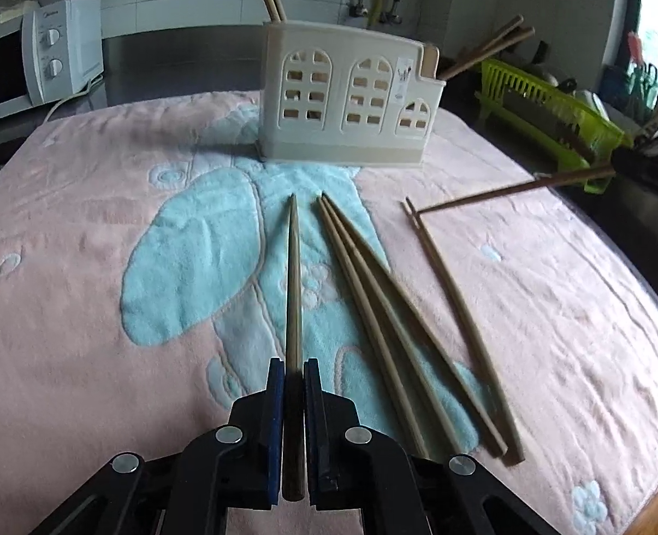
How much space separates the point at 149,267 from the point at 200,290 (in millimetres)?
41

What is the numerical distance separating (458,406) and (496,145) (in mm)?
628

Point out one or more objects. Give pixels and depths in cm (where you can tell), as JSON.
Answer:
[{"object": "pink towel", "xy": [47, 286], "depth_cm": 16.7}, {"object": "wooden chopstick", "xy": [293, 280]}, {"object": "cream utensil holder", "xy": [350, 103], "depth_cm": 29.8}]

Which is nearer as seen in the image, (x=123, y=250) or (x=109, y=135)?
(x=123, y=250)

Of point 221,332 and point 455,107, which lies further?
point 455,107

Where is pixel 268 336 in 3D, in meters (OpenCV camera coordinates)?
(-0.033, 0.038, 0.180)

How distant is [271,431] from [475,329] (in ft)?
0.564

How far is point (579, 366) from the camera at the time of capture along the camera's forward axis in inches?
7.87

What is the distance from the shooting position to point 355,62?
0.269m

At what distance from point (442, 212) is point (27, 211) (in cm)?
39.6

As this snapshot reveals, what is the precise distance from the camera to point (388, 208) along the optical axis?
296 mm

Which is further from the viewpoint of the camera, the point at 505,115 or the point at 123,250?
the point at 505,115

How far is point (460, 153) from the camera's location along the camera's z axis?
451 millimetres

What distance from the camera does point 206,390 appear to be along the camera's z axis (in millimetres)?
149

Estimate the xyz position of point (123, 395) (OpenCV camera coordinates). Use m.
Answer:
(-0.100, 0.062, 0.134)

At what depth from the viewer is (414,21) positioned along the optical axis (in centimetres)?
98.7

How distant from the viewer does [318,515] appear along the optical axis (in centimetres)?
11.6

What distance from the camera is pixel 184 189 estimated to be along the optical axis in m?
0.267
